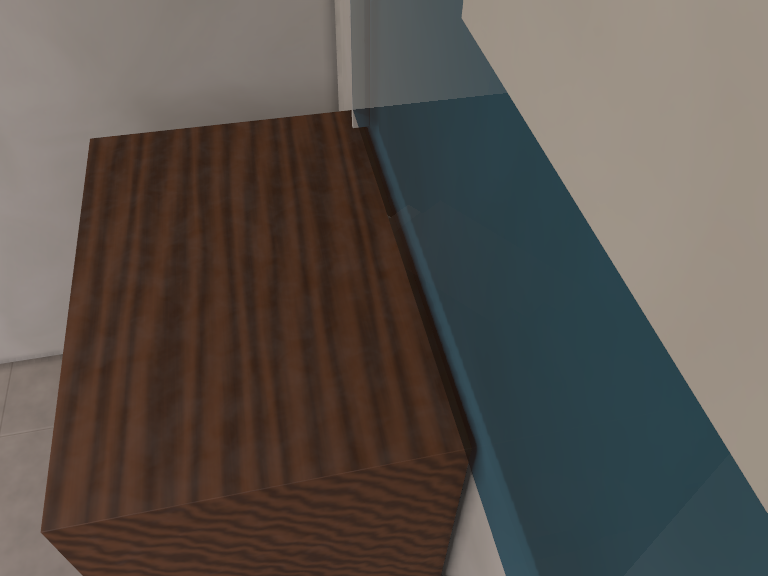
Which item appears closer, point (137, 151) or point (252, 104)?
point (137, 151)

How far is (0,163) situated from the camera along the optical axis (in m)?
1.97

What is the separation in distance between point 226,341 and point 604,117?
899mm

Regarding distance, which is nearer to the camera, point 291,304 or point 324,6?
point 291,304

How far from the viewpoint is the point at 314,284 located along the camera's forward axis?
4.101 feet

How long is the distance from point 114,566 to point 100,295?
1.553 ft

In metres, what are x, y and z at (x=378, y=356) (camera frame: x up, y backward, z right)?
(-0.119, -1.142, -0.010)

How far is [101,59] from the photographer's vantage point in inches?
71.05

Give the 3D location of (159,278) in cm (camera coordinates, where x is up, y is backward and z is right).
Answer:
(1.8, -125.3, -42.8)

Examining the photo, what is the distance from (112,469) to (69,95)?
4.214 ft

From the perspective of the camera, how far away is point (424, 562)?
4.536 feet

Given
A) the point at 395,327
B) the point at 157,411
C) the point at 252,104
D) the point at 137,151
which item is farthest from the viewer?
the point at 252,104

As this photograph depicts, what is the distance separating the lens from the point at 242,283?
4.097 ft

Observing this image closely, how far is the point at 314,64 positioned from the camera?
1.95 meters

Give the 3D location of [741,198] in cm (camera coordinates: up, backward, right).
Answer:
(3.8, -27.9, 15.2)

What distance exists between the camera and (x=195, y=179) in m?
1.45

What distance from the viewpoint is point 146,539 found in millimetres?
1019

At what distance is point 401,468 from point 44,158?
62.12 inches

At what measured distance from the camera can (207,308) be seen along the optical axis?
1207 millimetres

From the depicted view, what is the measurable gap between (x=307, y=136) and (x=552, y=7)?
119.1 cm

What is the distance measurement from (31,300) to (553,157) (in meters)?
2.40

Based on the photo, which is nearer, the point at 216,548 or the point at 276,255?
the point at 216,548

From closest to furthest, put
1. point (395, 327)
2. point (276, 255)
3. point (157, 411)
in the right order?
point (157, 411) → point (395, 327) → point (276, 255)
